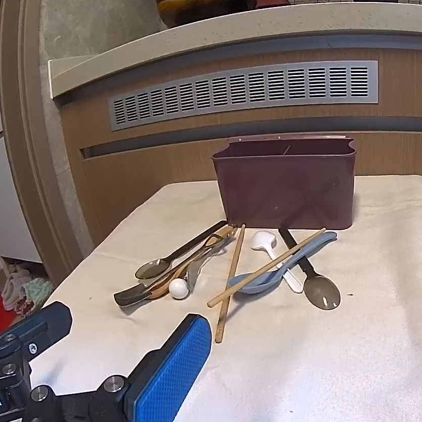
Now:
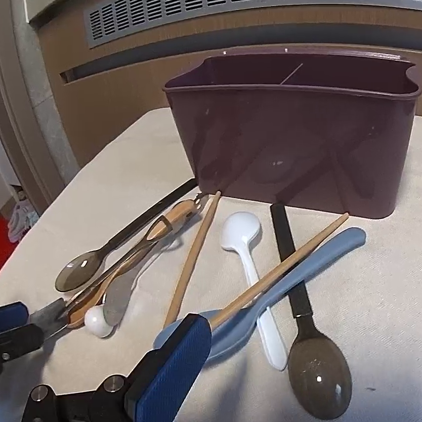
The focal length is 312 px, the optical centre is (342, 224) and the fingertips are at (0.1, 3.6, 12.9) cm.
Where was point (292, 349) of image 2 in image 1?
[304, 283]
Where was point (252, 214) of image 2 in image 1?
[269, 232]
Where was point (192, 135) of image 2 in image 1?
[227, 189]
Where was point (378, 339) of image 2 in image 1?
[351, 274]
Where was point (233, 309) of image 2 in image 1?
[267, 268]
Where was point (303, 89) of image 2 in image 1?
[296, 156]
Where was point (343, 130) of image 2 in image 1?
[315, 184]
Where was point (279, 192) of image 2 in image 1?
[282, 222]
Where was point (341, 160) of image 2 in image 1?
[316, 201]
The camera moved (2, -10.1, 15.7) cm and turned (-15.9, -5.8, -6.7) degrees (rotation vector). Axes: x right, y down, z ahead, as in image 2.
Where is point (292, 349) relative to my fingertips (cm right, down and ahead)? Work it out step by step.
Same point in image 1: (304, 283)
Lens distortion: large, but it mostly cancels out here
Corrected for the turn = (304, 283) rotated by (15.9, 5.8, 6.7) degrees = (335, 193)
Shift in y = 193 - 349 = -156 px
Pixels from centre = 193 - 224 = -31 px
Depth = (focal length * move down - pixels from centre * move ahead) / shift = (312 * (-10.1) - (-31) * 15.7) / (-156) = (-3151.2 - (-486.7)) / (-156) = -2664.5 / (-156) = 17.1 cm
Right of the camera: about -2.9 cm
Down from the camera: about 7.3 cm
Offset = (right, down, depth) - fingertips = (-2.9, 7.3, 17.1) - (0.1, 3.6, 12.9) = (-3.0, 3.7, 4.2) cm
Between the fingers? no
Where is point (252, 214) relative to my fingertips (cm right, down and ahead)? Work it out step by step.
Same point in image 1: (269, 232)
Lens distortion: small
Corrected for the turn = (269, 232) rotated by (15.9, 5.8, 6.7) degrees = (305, 137)
Shift in y = 137 - 214 = -77 px
Pixels from centre = 137 - 224 = -87 px
Depth = (focal length * move down - pixels from centre * move ahead) / shift = (312 * (-10.1) - (-87) * 15.7) / (-77) = (-3151.2 - (-1365.9)) / (-77) = -1785.3 / (-77) = 23.2 cm
Right of the camera = (x - centre x) * depth / focal length = (252 - 342) * 23.2 / 312 = -6.7 cm
Down from the camera = (y - centre y) * depth / focal length = (214 - 224) * 23.2 / 312 = -0.7 cm
Offset = (right, down, depth) - fingertips = (-6.7, -0.7, 23.2) - (0.1, 3.6, 12.9) = (-6.8, -4.3, 10.3) cm
Between the fingers? no
